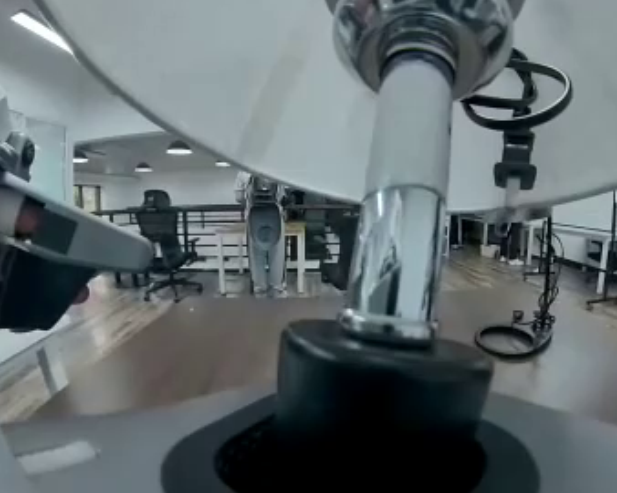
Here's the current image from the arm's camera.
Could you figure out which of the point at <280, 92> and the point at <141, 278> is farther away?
The point at <141, 278>, I'd say.
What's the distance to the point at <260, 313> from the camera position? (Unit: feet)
The point at <260, 313> sits about 2.5 ft away.
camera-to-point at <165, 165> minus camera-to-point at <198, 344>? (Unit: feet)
The point at <165, 165> is 12.8 ft farther back.
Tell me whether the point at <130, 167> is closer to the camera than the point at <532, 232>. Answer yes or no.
no
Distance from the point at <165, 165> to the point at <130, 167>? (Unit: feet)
approx 2.1 ft
